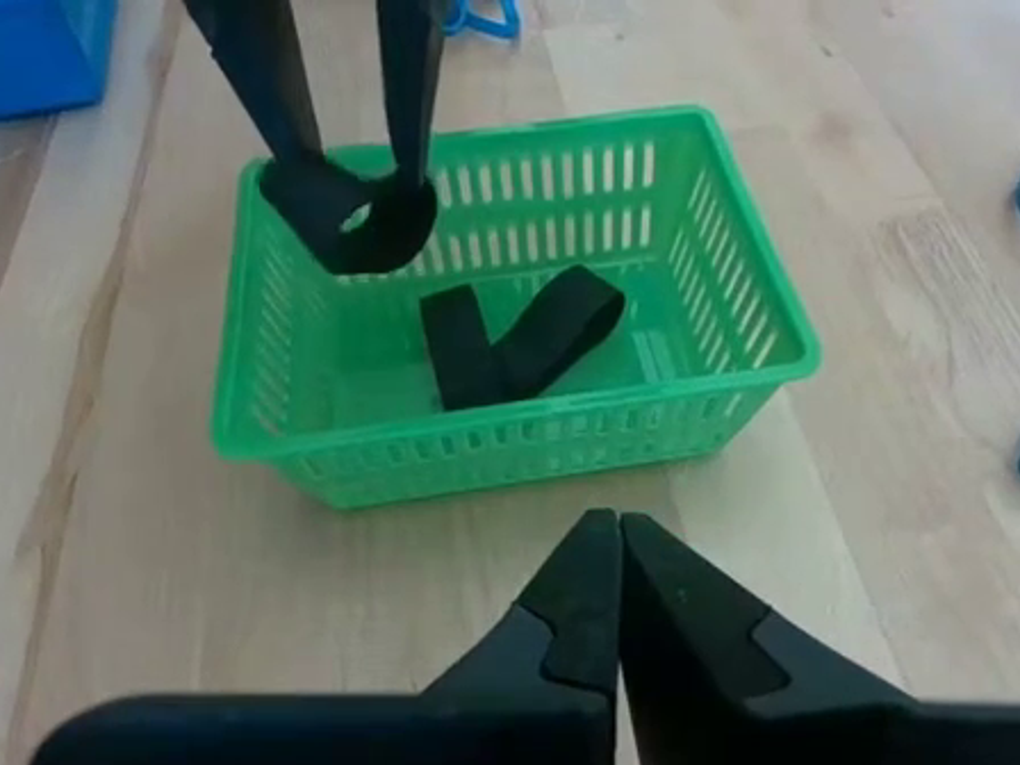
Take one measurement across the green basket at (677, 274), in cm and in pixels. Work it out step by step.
Real size ~ 14.9 cm
Edge pixels: (222, 348), (779, 265)
Size in the image = sqrt((779 - 222)**2 + (348 - 265)**2) = 563 px
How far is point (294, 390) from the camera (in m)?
0.219
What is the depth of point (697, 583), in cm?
8.1
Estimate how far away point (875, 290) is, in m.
0.271
